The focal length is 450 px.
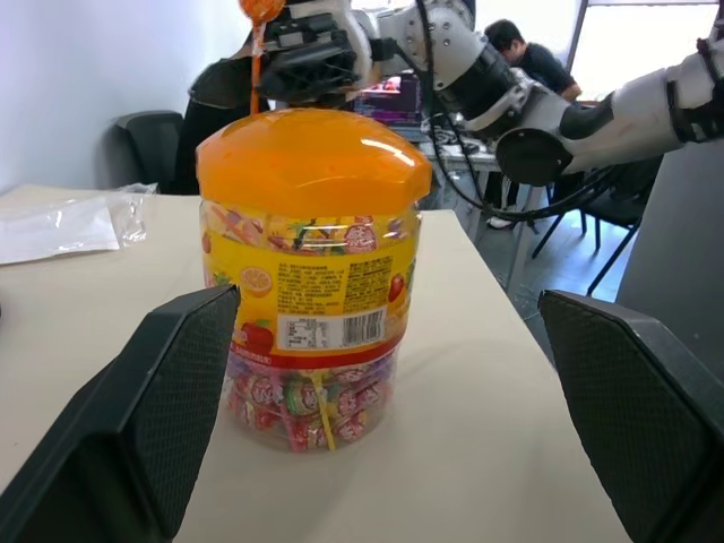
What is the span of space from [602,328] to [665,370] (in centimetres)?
1.4

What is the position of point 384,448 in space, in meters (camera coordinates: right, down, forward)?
(0.014, 0.118, 0.299)

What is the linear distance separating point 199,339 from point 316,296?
0.425 ft

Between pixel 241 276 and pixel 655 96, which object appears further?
pixel 655 96

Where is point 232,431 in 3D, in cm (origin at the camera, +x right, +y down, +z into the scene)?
(-8.8, 10.8, 30.2)

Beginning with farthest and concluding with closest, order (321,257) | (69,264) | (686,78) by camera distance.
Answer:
(69,264) > (686,78) > (321,257)

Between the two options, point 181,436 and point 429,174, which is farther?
point 429,174

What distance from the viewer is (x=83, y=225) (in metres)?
0.58

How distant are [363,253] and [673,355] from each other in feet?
0.48

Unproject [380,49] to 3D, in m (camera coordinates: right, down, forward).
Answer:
(0.013, -0.160, 0.318)

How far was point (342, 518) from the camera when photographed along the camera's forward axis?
25.7cm

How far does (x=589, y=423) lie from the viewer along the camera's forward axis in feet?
0.26

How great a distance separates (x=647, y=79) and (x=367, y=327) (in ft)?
0.91

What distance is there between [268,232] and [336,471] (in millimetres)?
170

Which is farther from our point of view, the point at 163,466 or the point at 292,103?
the point at 292,103

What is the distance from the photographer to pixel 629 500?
2.67 inches

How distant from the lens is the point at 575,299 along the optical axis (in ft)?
0.29

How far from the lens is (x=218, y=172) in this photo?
7.99 inches

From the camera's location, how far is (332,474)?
28.1cm

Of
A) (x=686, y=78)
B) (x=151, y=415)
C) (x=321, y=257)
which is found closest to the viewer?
(x=151, y=415)

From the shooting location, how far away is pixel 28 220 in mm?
582

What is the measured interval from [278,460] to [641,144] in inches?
13.22

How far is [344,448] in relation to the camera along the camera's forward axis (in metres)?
0.30
